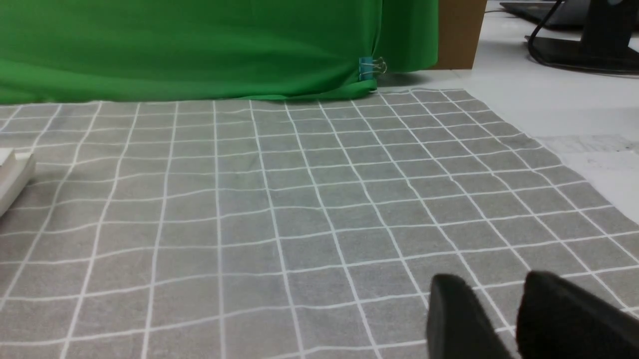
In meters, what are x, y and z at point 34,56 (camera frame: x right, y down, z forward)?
(-0.354, -0.158, 0.544)

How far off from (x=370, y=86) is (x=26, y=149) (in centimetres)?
40.3

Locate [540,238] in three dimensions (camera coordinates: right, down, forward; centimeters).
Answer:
(17.0, 4.1, 36.7)

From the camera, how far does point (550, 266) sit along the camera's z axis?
1.110 feet

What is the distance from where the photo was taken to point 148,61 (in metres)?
0.565

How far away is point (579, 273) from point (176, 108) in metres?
0.463

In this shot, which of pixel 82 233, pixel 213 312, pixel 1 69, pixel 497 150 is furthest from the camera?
pixel 1 69

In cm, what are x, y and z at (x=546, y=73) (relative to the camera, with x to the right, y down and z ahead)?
(34.5, -18.3, 72.3)

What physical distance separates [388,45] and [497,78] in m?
0.196

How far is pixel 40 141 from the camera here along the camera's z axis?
0.476m

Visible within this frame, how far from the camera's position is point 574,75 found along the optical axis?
718 mm

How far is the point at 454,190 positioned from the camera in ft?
1.387

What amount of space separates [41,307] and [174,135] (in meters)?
0.248

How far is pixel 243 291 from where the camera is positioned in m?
0.307

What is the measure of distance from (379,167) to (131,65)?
34.2 cm

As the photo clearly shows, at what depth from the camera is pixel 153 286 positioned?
0.308 m

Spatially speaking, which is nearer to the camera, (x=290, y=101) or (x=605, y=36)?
(x=290, y=101)

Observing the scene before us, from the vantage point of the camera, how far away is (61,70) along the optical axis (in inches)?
21.90

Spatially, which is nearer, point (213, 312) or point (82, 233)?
point (213, 312)

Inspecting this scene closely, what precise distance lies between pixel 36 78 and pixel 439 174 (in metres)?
0.488

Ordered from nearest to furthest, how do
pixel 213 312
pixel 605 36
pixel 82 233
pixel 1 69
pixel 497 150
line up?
pixel 213 312
pixel 82 233
pixel 497 150
pixel 1 69
pixel 605 36

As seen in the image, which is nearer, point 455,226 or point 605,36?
point 455,226

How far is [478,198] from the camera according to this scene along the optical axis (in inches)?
16.30
